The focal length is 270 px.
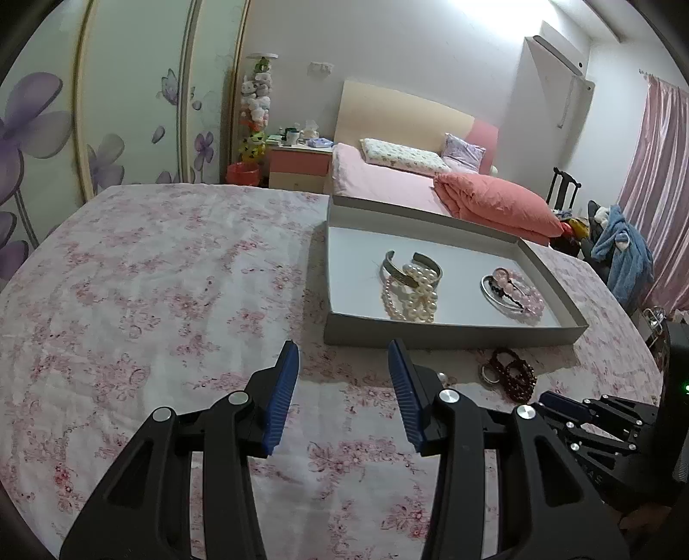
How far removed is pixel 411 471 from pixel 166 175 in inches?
60.31

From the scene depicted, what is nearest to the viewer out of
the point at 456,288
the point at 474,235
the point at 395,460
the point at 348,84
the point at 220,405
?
the point at 220,405

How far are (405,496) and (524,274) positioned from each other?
36.3cm

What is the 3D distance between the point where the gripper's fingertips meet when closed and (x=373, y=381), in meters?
0.06

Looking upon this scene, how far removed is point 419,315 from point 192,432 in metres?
0.20

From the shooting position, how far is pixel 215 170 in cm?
174.8

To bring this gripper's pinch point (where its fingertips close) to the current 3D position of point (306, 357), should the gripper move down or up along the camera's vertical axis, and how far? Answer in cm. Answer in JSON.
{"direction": "down", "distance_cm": 2.1}

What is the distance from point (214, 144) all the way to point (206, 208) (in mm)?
1747

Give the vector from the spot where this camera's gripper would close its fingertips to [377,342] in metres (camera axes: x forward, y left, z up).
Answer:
(0.065, -0.026, -0.012)

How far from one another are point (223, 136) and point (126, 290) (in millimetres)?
2051

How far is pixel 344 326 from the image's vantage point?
0.18 metres

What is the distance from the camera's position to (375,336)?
19.0cm

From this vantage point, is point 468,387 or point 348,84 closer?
point 468,387

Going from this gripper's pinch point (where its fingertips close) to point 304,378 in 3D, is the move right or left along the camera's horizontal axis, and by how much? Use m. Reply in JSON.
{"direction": "left", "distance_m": 0.027}

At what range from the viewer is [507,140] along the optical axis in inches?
78.70

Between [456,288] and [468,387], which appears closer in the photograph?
[468,387]

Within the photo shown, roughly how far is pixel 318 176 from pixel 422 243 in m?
1.71

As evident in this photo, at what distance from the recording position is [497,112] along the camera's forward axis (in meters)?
1.82

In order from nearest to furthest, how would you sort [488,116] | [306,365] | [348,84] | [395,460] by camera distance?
[395,460]
[306,365]
[348,84]
[488,116]

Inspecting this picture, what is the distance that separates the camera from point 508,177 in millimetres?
2249

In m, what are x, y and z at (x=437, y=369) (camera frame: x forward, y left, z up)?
(0.194, -0.075, -0.071)

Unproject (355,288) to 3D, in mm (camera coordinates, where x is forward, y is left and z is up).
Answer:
(251, -11, -8)

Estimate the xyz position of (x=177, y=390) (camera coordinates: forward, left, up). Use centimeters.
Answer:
(13.9, 10.9, -7.3)

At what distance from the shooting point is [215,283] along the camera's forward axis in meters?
0.22

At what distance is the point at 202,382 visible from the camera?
15.0 cm

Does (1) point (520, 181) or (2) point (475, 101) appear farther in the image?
(1) point (520, 181)

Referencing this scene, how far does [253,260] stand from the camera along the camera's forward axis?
0.840 feet
